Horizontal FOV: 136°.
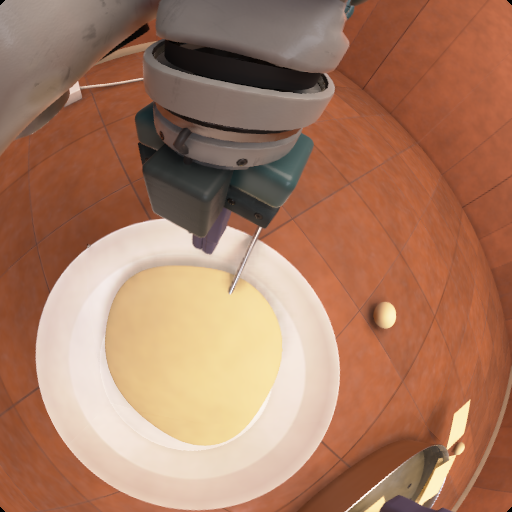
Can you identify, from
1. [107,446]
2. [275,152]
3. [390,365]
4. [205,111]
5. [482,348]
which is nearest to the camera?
[205,111]

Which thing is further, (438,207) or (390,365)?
(438,207)

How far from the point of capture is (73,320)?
1.059 feet

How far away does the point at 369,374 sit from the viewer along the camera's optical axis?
520 millimetres

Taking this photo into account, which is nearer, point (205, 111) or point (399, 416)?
point (205, 111)

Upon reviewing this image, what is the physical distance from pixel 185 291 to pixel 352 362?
0.487 metres

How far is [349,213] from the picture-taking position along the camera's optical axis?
69.7cm

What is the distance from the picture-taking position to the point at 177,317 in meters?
0.365

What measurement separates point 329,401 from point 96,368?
20.08 inches

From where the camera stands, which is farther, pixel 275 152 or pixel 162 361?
pixel 162 361

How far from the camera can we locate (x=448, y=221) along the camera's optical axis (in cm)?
99.6

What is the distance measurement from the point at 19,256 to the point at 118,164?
0.418m

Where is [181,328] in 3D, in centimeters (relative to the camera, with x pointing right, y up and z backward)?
(-13.4, -13.1, -35.9)

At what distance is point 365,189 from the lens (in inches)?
30.61

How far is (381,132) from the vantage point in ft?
3.528

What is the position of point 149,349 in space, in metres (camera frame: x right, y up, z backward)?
(-0.191, -0.168, -0.330)

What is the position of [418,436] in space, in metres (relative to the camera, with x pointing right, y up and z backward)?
(0.666, -0.740, -0.477)

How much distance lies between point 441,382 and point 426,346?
0.253 meters

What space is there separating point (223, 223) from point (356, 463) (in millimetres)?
800

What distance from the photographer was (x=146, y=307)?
356 millimetres

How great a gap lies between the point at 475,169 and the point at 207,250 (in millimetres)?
2043

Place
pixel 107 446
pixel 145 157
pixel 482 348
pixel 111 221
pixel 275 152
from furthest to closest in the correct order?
pixel 482 348, pixel 111 221, pixel 107 446, pixel 145 157, pixel 275 152

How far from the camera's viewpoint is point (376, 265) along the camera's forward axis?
25.85 inches
